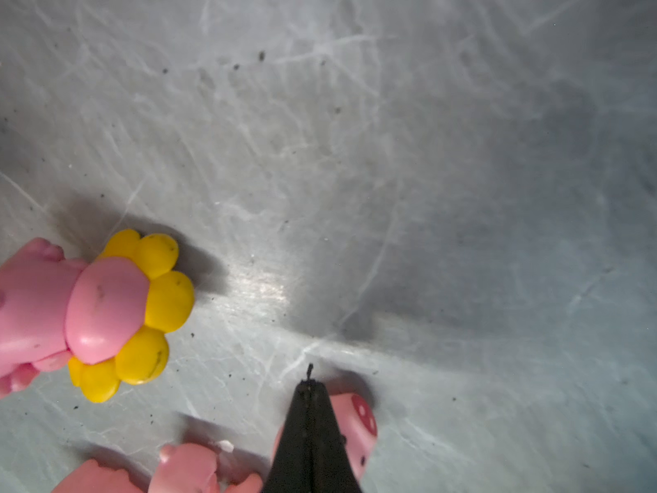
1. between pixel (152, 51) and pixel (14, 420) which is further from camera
Pixel (14, 420)
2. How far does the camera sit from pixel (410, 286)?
10.8 centimetres
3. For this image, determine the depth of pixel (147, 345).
9.3 centimetres
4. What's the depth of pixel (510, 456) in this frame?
12.6 centimetres
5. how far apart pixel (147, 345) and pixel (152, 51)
9.6 centimetres
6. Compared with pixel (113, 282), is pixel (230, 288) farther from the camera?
Yes
